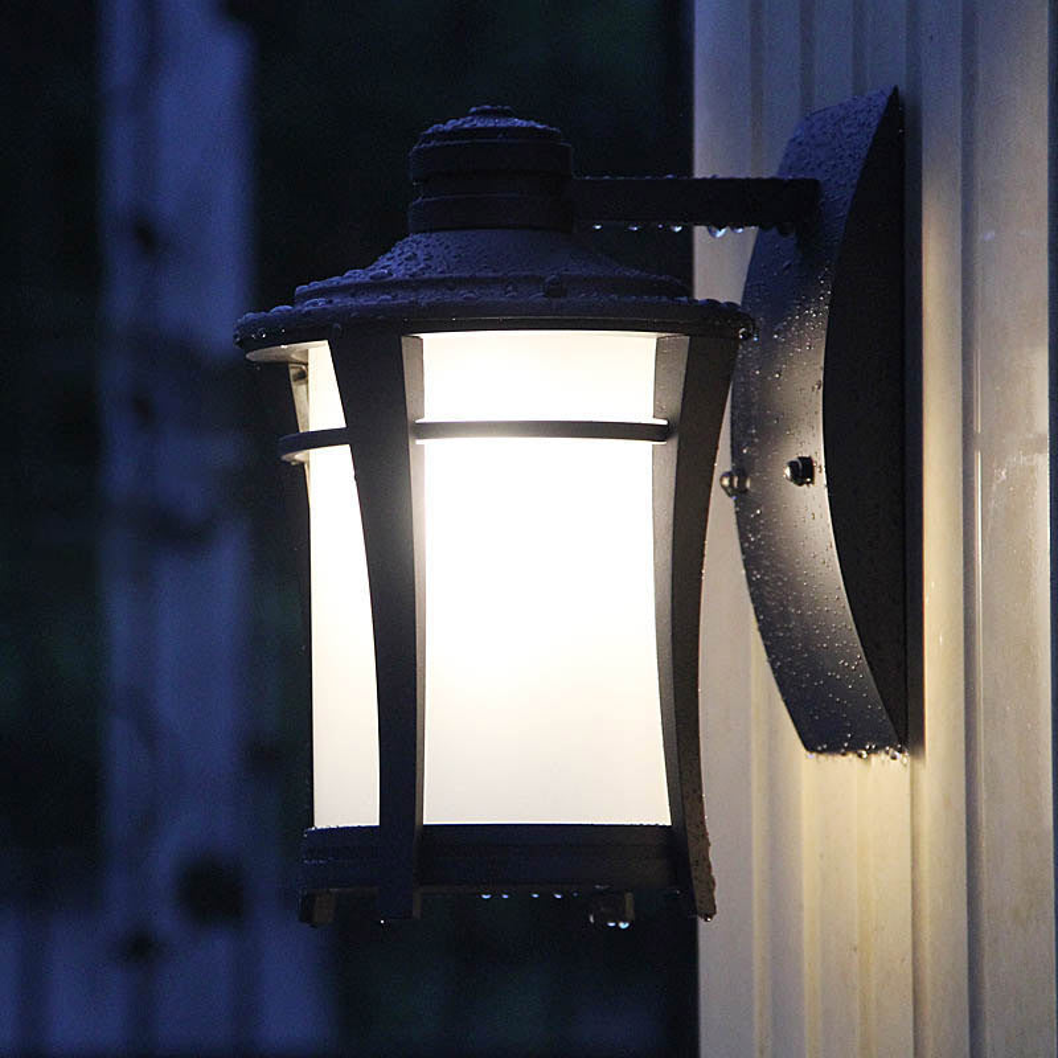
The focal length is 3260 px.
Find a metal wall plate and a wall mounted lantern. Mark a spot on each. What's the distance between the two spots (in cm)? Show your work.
Metal wall plate: at (831, 434), depth ≈ 123.0 cm
Wall mounted lantern: at (540, 511), depth ≈ 113.7 cm
Gap across the image ≈ 11.4 cm
Depth gap = 123.0 - 113.7 = 9.3 cm
Distance = sqrt(gap across the image^2 + depth gap^2) = sqrt(11.4^2 + 9.3^2) = 14.7 cm
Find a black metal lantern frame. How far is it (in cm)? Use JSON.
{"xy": [381, 392], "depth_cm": 111.7}
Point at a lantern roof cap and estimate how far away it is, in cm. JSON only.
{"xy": [489, 253], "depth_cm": 115.6}
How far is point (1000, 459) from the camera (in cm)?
115.1
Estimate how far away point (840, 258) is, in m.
1.233
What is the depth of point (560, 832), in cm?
112.8
